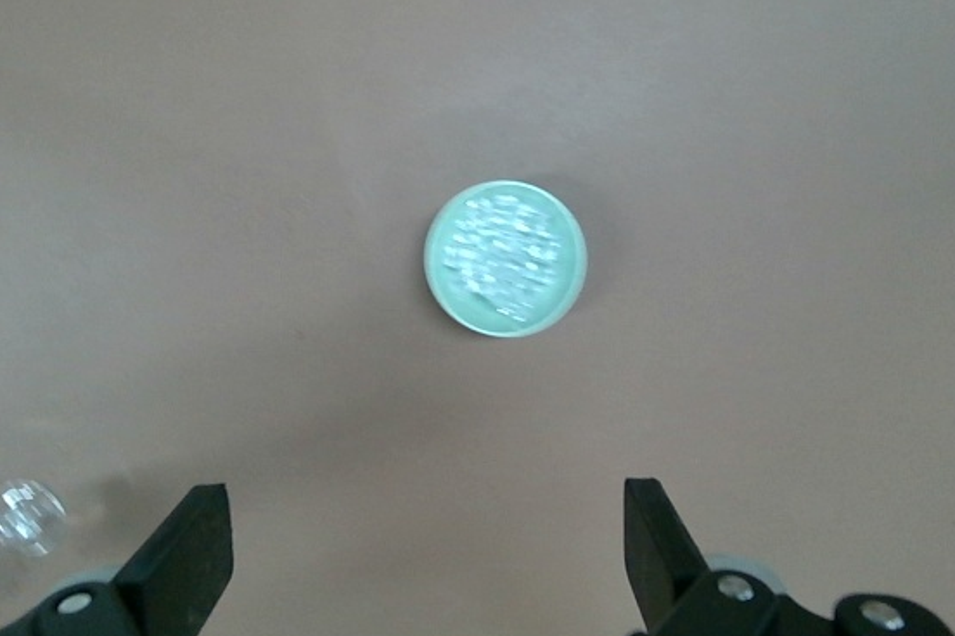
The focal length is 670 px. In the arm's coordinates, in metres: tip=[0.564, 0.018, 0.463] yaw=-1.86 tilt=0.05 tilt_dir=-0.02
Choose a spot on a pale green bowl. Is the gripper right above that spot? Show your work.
Pale green bowl: at (471, 308)
Where the gripper would land: (462, 282)
Error right in the picture ≈ 0.008 m
Error up in the picture ≈ -0.024 m
Picture right, in the arm's axes = (cos(yaw), sin(yaw)) = (cos(-1.86), sin(-1.86)) = (-0.285, -0.958)
Picture up, in the arm's axes = (-sin(yaw), cos(yaw)) = (0.958, -0.285)
Move = error right · picture right + error up · picture up = 0.008 · (-0.285, -0.958) + (-0.024) · (0.958, -0.285) = (-0.025, -0.001) m
New position = tip + move = (0.564, 0.018) + (-0.025, -0.001) = (0.539, 0.017) m
Distance to move = √((-0.025)² + (-0.001)²) = 0.025 m
Lined up (within 0.02 m)? 0.025 ≥ 0.02, so no
